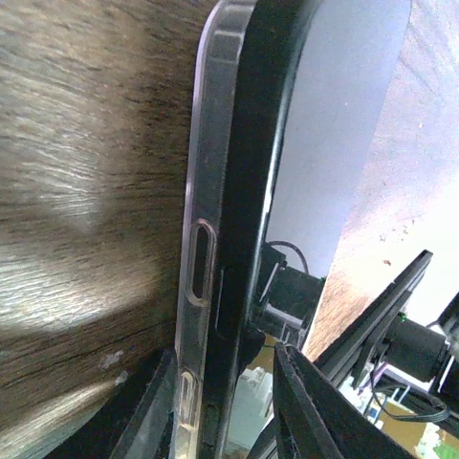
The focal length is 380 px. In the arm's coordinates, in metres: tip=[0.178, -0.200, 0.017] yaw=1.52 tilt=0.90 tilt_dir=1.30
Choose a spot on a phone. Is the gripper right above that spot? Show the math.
Phone: at (294, 74)
Going straight down, the gripper lands at: (225, 369)
Error right in the picture ≈ 0.010 m
Error up in the picture ≈ 0.070 m
Picture right, in the arm's axes = (cos(yaw), sin(yaw)) = (cos(1.52), sin(1.52)) = (0.051, 0.999)
Picture up, in the arm's axes = (-sin(yaw), cos(yaw)) = (-0.999, 0.051)
Move = error right × picture right + error up × picture up = 0.010 × (0.051, 0.999) + 0.070 × (-0.999, 0.051) = (-0.069, 0.014) m
Goal = tip + move = (0.178, -0.200) + (-0.069, 0.014) = (0.109, -0.186) m
Length of the move = √((-0.069)² + 0.014²) = 0.070 m
Lined up (within 0.02 m)? 0.070 ≥ 0.02, so no
